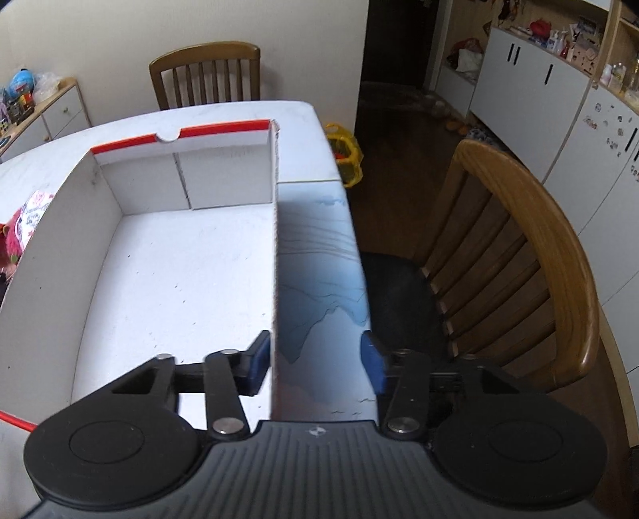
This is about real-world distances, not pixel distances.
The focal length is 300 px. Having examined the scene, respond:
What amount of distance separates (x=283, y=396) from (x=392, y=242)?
116.4cm

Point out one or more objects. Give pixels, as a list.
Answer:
- wooden chair (515, 255)

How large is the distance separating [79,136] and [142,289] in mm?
542

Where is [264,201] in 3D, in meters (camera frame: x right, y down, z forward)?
(-0.056, -0.070, 0.318)

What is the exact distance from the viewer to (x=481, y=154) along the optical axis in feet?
1.43

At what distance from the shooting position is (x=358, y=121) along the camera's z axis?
200.7 cm

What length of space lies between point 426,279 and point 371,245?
615 millimetres

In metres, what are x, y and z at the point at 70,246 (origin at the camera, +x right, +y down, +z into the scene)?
(-0.235, -0.018, 0.213)

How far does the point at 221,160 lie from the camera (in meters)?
0.27

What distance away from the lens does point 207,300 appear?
0.829ft

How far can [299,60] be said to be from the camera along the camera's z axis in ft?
3.34

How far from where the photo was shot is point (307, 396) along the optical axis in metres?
0.21

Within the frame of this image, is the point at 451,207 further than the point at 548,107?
No

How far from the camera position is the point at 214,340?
0.23 metres

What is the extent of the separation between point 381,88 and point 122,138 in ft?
8.73

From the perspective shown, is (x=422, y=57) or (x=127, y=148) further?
(x=422, y=57)

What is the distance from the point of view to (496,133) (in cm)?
175.8
